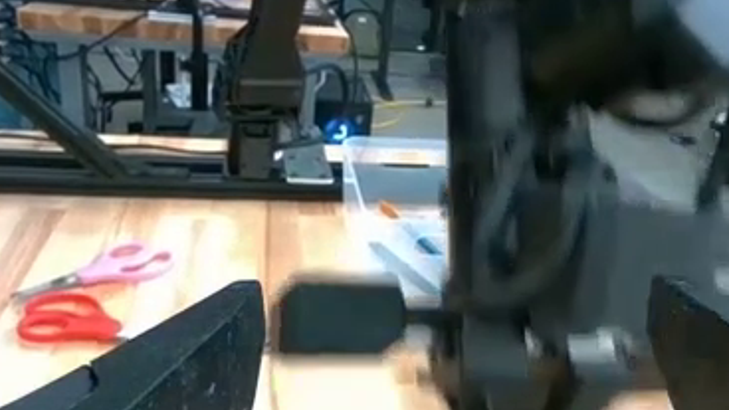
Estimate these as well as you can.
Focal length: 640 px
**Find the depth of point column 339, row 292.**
7.8 in

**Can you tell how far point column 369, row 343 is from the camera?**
7.8 in

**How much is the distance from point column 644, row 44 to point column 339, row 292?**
4.6 in

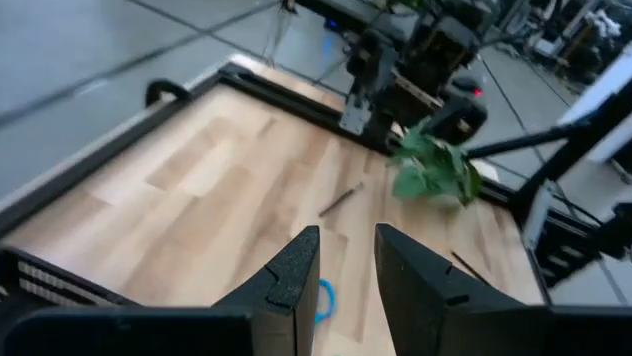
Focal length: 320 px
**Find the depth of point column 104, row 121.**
67.8 in

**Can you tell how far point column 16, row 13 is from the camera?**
85.6 in

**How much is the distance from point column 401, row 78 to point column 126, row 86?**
81.8 in

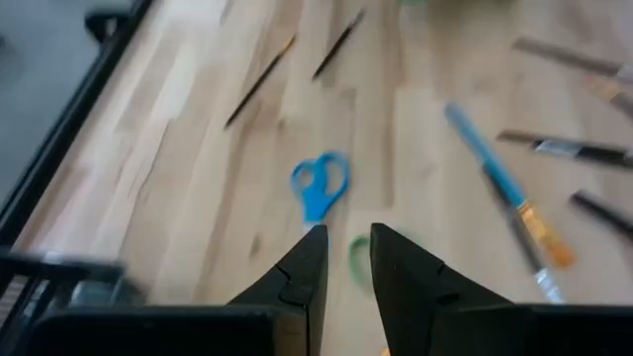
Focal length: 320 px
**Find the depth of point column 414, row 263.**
3.0 in

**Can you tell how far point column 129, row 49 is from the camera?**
19.2 in

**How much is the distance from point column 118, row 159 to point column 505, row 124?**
17.2 in

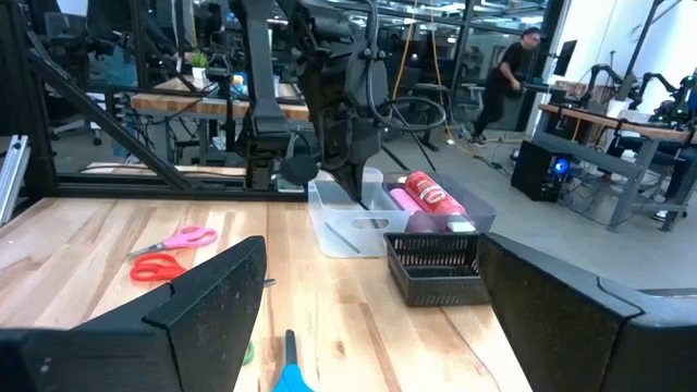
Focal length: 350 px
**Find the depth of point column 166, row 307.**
2.6 in

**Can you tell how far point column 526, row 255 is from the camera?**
3.6 in

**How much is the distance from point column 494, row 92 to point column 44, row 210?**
189.0 in

